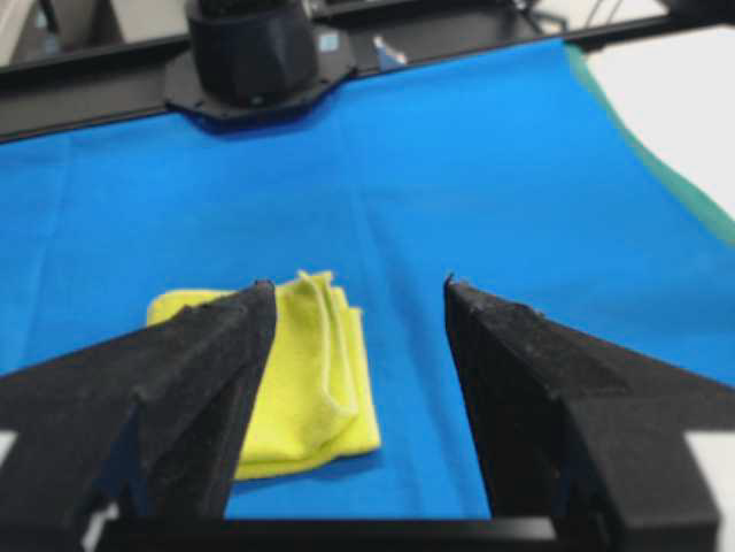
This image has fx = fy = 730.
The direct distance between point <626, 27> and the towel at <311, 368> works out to 57.1 centimetres.
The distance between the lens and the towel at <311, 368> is 46.5 centimetres.
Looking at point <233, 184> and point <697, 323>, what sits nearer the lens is point <697, 323>.
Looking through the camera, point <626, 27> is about 79.8 centimetres away.
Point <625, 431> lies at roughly 8.9 centimetres from the camera.
